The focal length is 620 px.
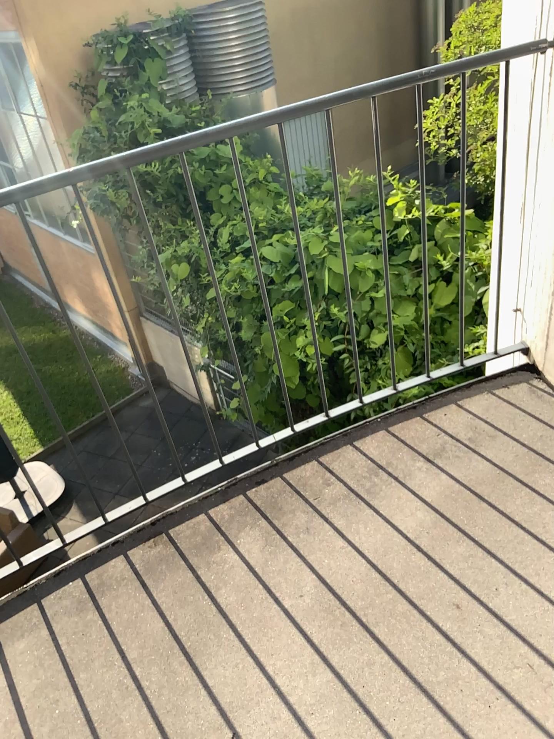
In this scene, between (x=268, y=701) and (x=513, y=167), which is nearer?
(x=268, y=701)

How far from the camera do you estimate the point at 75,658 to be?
60.2 inches

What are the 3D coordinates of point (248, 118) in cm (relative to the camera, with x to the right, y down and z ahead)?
(-7, -59, 147)

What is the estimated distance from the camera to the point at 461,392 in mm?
2092

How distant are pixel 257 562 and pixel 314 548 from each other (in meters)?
0.16

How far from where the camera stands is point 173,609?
160 centimetres

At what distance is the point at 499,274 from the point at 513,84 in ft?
2.13

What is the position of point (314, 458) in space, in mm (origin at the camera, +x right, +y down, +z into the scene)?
(115, 289, 1961)

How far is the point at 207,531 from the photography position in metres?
1.80

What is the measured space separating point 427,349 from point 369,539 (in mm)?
2645

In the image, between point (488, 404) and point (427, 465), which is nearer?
point (427, 465)

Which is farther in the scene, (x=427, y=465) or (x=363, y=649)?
(x=427, y=465)

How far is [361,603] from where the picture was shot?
1.54 meters

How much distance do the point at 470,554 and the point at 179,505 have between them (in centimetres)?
86

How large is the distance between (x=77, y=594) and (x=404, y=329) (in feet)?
9.95

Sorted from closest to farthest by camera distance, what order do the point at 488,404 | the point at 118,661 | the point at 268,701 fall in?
the point at 268,701 → the point at 118,661 → the point at 488,404

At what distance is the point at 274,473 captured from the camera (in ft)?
6.39

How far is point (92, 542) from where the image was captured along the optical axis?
1825mm

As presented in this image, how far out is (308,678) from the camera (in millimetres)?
1401

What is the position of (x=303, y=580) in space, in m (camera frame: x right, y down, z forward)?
(0.06, 0.55, 1.61)

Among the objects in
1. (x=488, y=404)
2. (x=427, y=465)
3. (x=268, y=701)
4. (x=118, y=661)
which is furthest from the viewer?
(x=488, y=404)

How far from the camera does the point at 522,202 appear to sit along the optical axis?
6.41 ft

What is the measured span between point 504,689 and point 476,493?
549 millimetres
